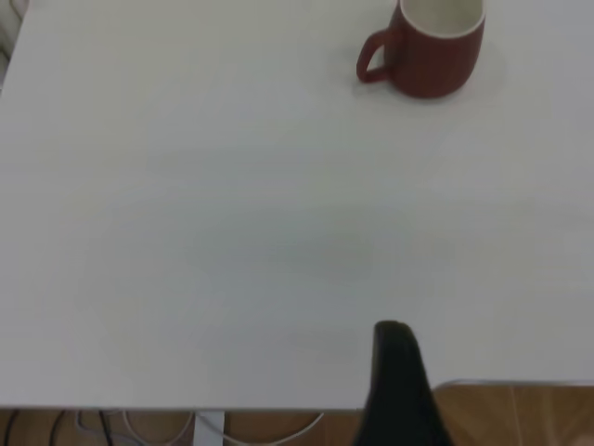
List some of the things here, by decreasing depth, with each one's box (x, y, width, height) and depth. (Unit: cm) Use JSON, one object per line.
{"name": "white cable", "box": [75, 411, 68, 35], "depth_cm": 128.4}
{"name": "red mug", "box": [356, 0, 129, 98], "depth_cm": 51.2}

